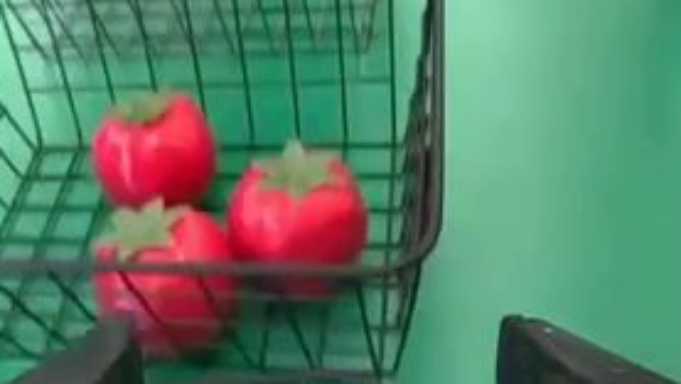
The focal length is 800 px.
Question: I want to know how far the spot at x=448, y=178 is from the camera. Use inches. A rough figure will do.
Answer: It's 18 inches away.

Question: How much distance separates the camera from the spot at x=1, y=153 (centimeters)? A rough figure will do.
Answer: It's 49 centimeters away.

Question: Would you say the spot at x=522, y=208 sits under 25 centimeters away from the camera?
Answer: No.

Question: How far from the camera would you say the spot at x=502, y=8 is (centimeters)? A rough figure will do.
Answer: Somewhere near 56 centimeters.

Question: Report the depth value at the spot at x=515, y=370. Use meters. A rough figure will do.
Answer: Around 0.10 meters.

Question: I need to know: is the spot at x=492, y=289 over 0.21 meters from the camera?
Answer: Yes.

